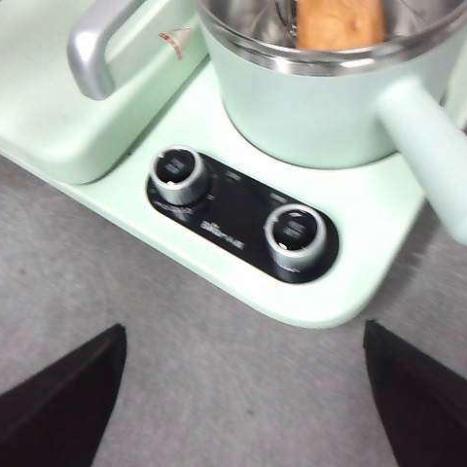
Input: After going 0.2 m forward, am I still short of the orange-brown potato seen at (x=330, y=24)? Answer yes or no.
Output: No.
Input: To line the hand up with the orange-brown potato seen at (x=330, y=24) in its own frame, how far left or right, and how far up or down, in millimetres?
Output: 45 mm right, 90 mm up.
